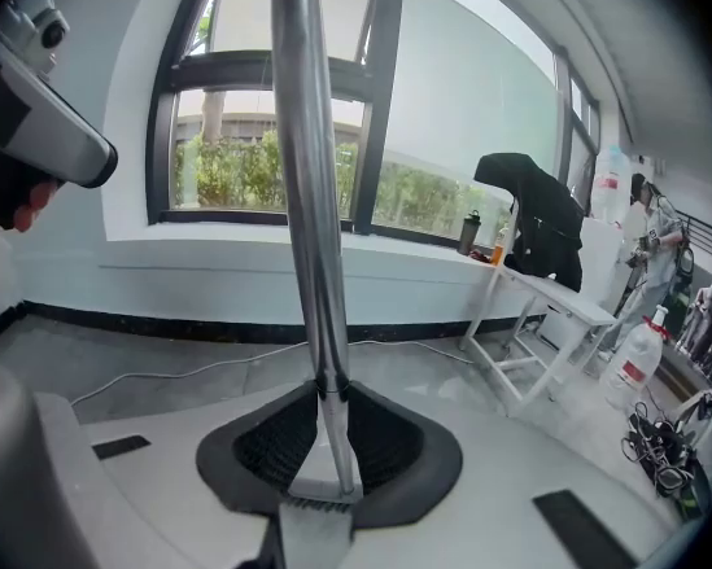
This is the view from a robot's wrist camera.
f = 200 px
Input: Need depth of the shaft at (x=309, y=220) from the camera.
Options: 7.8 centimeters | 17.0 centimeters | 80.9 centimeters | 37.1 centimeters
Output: 7.8 centimeters
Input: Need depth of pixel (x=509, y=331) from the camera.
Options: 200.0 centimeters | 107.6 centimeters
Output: 107.6 centimeters
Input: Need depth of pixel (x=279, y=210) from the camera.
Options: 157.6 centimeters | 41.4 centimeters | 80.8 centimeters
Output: 80.8 centimeters
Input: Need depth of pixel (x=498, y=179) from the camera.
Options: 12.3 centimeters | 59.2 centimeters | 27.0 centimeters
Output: 59.2 centimeters
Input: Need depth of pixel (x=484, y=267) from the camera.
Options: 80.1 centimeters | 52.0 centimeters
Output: 80.1 centimeters
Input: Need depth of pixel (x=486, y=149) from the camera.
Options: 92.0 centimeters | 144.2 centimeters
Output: 92.0 centimeters
